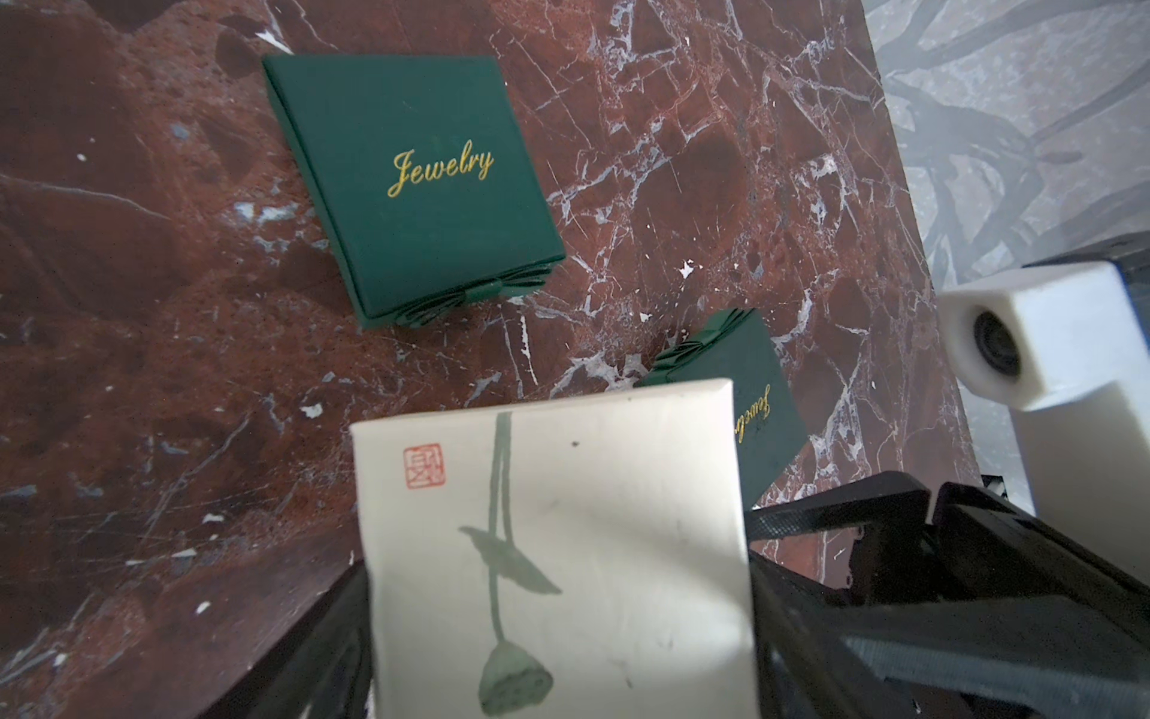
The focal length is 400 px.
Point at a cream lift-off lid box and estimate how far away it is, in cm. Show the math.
Pixel: (553, 528)
Edges: (369, 581), (745, 548)
Size in pixels = √((745 - 369)² + (581 - 548)²) = 377 px
Real size ≈ 8.2 cm
Distance from the camera = focal length · real size / size in pixels = 400 · 8.2 / 377 = 8.7 cm
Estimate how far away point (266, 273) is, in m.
0.150
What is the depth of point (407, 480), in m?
0.089
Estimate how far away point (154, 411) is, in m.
0.130
